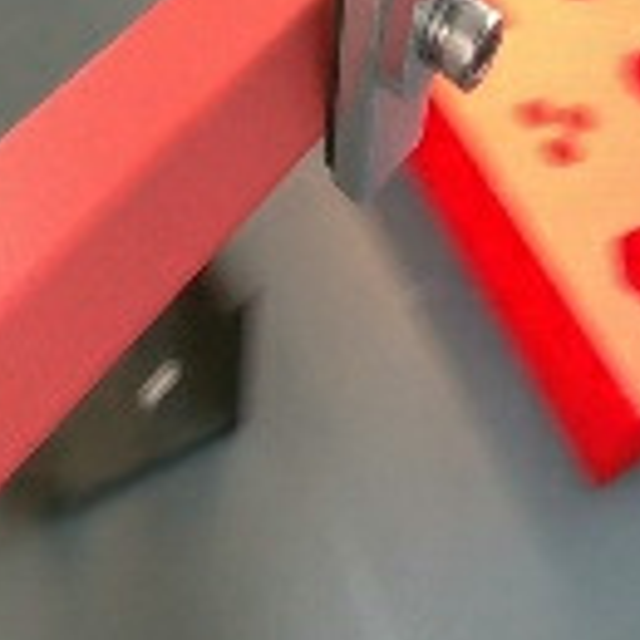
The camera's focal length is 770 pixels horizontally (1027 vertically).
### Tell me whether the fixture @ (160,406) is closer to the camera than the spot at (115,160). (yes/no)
no

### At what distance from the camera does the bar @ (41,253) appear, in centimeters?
10.7 centimeters

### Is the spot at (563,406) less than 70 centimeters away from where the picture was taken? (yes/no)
yes

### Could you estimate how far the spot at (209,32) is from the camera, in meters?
0.126 meters

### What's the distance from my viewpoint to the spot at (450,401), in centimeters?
35.8 centimeters

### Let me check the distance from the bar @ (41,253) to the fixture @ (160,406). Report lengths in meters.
0.228 meters

